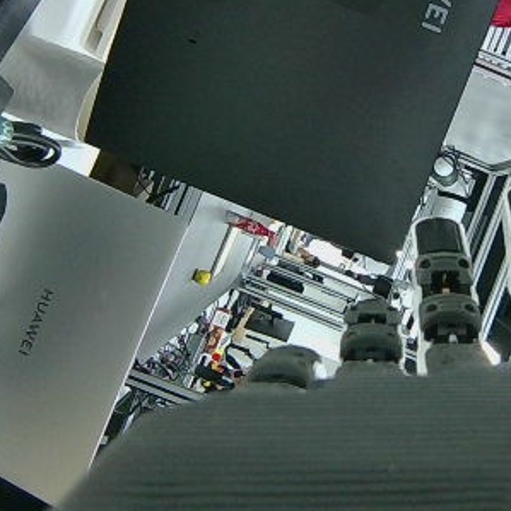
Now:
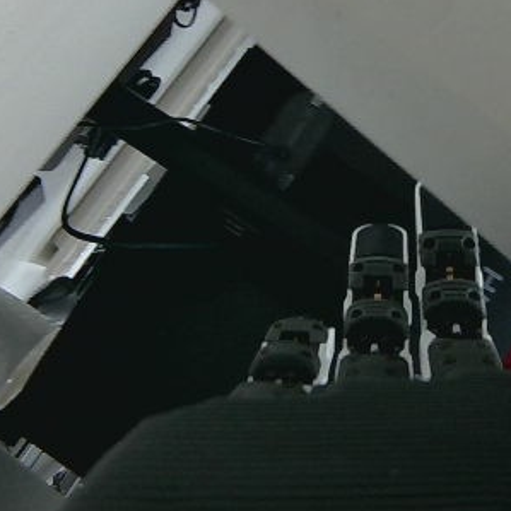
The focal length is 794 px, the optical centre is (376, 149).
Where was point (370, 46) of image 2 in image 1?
out of view
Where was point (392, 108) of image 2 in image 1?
out of view
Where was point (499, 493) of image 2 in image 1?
on the gripper
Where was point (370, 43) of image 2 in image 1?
out of view
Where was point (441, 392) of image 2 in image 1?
on the gripper
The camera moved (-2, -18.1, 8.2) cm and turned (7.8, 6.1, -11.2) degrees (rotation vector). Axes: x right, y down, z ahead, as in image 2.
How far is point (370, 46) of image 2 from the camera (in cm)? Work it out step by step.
Match in image 1: out of view, so can't triangulate
Estimated depth ≈ 12.4 cm
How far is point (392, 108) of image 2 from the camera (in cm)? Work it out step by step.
Match in image 1: out of view, so can't triangulate
Estimated depth ≈ 12.5 cm
